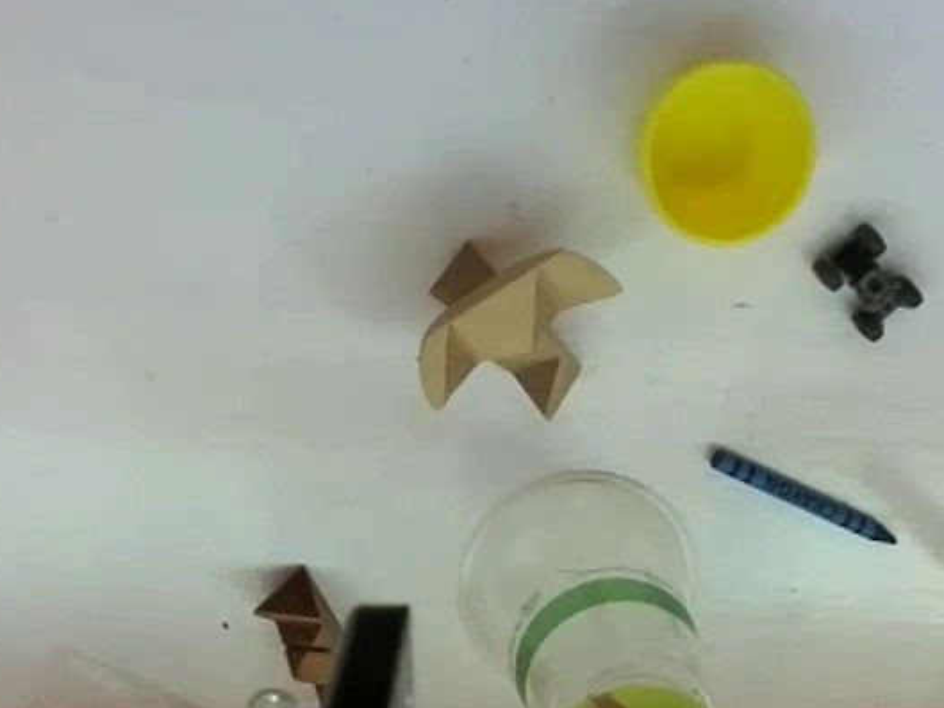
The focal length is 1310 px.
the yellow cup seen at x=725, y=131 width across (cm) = 5.7
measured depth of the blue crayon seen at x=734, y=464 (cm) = 49.6
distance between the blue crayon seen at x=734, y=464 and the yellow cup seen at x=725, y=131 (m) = 0.124
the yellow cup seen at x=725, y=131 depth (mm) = 447
